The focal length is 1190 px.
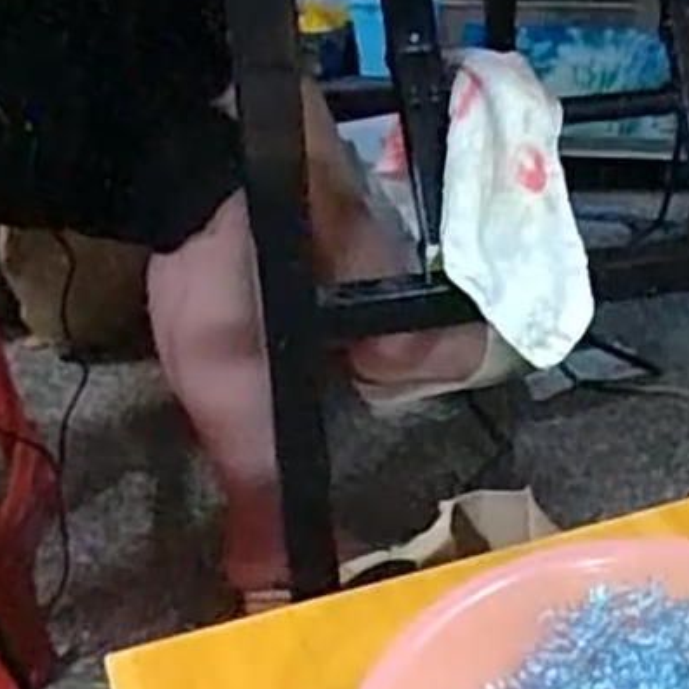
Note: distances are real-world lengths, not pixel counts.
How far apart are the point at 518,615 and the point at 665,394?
3.793ft

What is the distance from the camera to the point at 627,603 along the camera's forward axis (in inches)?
15.53

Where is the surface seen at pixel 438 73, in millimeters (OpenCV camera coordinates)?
(55, -157, 689)

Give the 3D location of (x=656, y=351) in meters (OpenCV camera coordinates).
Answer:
(0.448, 0.010, 1.670)

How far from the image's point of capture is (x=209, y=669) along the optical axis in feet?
1.405

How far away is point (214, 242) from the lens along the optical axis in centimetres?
99.6

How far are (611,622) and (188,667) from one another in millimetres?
150

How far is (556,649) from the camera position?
390 millimetres

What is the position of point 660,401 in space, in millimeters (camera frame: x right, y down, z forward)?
(406, 74, 1493)

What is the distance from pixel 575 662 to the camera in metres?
0.384

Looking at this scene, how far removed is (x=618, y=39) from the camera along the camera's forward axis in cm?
208.4

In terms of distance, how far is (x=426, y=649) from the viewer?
38.5 centimetres

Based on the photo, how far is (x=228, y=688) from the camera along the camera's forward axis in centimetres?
42.2

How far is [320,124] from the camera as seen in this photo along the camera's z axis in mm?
1037

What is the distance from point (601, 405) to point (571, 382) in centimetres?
6.5
